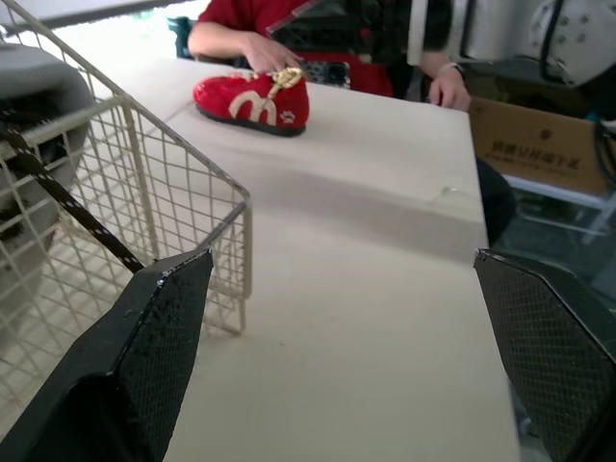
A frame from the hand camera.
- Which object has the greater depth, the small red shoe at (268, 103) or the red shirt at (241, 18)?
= red shirt
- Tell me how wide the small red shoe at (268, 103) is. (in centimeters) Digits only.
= 6.5
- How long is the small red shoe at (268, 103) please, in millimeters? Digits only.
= 141
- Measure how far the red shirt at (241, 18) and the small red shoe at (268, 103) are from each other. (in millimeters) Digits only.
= 547
